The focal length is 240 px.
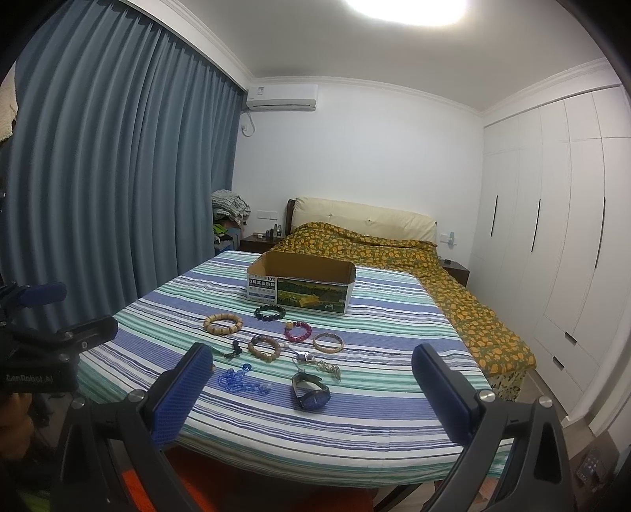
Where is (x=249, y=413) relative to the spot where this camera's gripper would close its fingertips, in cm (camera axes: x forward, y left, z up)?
(17.0, 9.0, -16.9)

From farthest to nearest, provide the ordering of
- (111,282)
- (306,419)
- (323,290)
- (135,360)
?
(111,282), (323,290), (135,360), (306,419)

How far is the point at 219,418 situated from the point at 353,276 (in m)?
0.528

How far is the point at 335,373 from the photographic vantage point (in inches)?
15.83

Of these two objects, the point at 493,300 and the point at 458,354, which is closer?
the point at 458,354

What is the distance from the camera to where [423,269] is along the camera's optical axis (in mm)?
2169

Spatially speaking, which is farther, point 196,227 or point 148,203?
point 196,227

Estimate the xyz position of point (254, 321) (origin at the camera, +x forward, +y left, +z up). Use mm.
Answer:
(553, 132, -118)

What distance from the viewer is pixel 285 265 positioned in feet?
2.664

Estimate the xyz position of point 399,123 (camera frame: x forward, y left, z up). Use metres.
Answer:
(2.331, -1.052, 1.758)

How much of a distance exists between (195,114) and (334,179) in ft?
5.497

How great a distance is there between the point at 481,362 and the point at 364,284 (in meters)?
0.695

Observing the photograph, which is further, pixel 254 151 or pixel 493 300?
pixel 254 151

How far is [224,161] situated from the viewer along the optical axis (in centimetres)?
257.8

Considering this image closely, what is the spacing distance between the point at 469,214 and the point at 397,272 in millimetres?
2330

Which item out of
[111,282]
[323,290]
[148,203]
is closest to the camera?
[323,290]

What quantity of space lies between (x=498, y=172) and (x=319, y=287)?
2.806 m

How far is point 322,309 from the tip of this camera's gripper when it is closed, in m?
0.511

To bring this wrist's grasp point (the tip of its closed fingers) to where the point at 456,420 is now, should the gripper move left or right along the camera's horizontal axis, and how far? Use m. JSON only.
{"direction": "right", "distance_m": 0.052}

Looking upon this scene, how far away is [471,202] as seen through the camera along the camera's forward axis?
8.140 ft

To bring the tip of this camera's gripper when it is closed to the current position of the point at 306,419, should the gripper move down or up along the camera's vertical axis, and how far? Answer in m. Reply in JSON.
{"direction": "down", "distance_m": 0.176}

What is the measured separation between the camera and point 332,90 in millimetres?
2304

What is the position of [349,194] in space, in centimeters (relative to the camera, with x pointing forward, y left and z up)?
(266.0, -44.6, 89.2)

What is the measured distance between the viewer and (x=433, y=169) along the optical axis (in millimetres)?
2436

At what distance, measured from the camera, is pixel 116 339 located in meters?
0.380

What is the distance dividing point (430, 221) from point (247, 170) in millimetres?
2282

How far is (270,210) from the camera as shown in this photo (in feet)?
9.401
